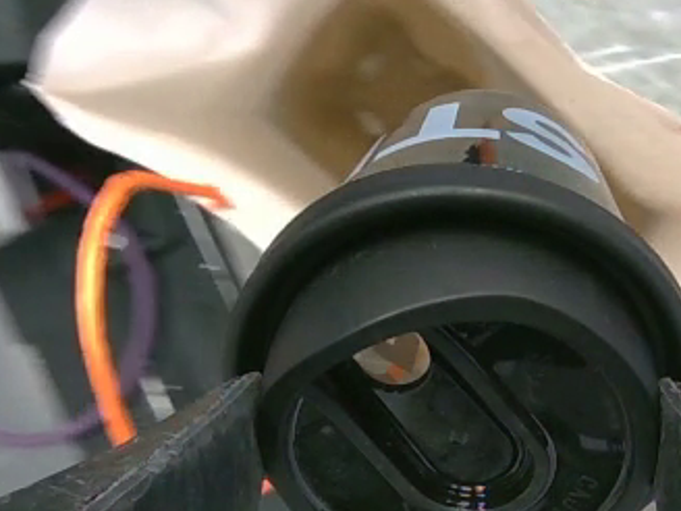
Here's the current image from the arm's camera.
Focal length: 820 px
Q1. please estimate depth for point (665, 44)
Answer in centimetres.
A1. Around 53.7 cm.

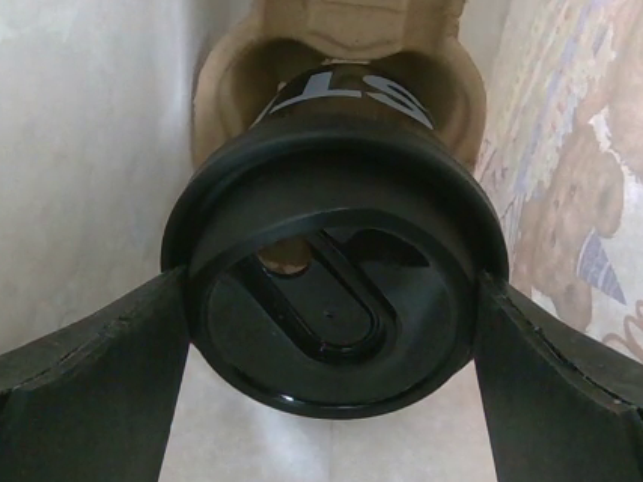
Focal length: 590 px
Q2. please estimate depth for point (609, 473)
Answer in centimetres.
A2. Around 6.8 cm.

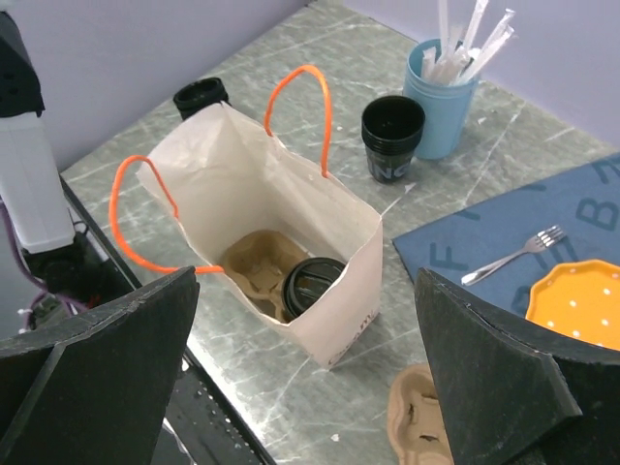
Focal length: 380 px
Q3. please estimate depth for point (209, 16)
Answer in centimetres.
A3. Around 78.8 cm.

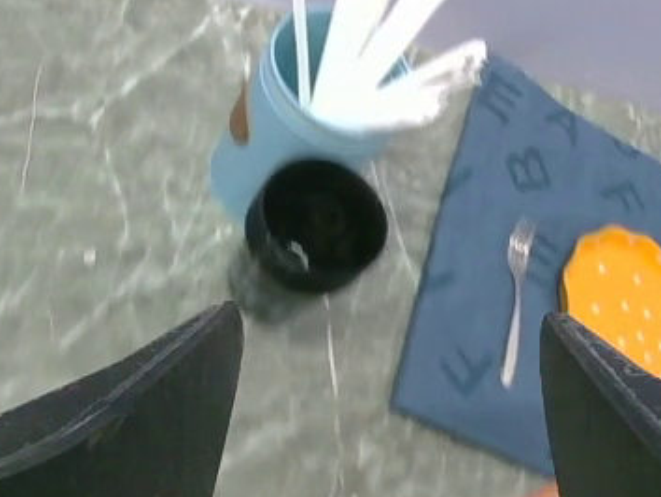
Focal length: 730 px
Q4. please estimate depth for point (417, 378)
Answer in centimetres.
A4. Around 59.1 cm.

